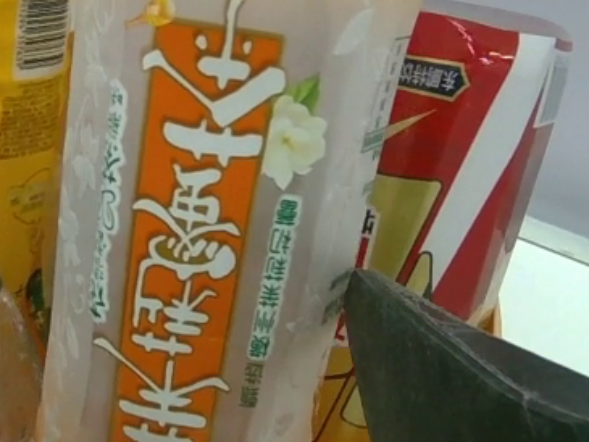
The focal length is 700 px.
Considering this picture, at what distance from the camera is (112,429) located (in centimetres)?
13.6

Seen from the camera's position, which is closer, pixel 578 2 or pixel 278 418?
pixel 278 418

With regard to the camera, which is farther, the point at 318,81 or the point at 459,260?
the point at 459,260

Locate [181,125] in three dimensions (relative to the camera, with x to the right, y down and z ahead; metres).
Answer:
(-0.019, -0.016, 0.114)

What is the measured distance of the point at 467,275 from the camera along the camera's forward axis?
18.1cm

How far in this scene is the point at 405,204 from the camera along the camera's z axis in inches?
6.73

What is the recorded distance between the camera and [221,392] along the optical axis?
0.134 meters

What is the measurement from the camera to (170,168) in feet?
0.382

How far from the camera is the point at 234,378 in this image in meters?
0.134

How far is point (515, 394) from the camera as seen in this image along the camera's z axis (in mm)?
85

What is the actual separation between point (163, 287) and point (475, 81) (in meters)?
0.084

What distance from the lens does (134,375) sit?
131mm

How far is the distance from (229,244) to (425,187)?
2.49 inches

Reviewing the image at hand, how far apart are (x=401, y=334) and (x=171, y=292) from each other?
40mm

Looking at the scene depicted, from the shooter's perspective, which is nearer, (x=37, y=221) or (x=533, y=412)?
(x=533, y=412)

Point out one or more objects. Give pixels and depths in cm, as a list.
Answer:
- tall orange tea bottle [212, 194]: 11.8 cm

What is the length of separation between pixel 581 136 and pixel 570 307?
4.45 inches

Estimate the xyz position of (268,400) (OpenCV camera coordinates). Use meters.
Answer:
(-0.006, 0.035, 0.139)
